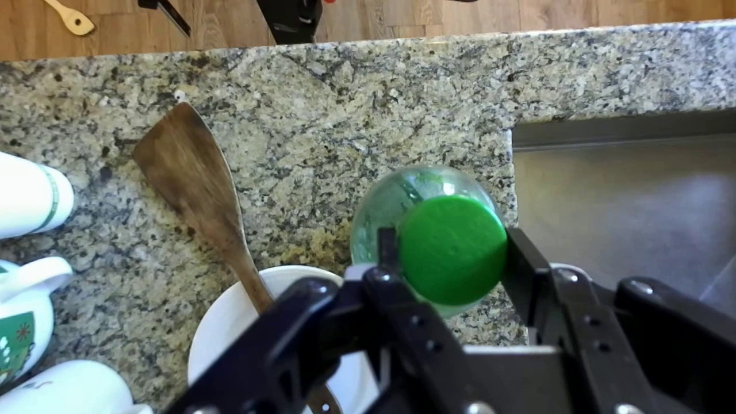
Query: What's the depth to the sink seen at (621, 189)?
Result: 58.0 cm, roughly.
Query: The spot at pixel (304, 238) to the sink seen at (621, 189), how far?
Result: About 44.8 cm apart.
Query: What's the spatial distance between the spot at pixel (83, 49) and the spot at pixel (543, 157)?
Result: Just about 139.4 cm.
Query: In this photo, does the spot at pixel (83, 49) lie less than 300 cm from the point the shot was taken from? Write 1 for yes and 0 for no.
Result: 1
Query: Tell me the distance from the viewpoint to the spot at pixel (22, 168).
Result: The spot at pixel (22, 168) sits about 33.6 cm away.
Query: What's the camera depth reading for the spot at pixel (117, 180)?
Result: It's roughly 40.1 cm from the lens.
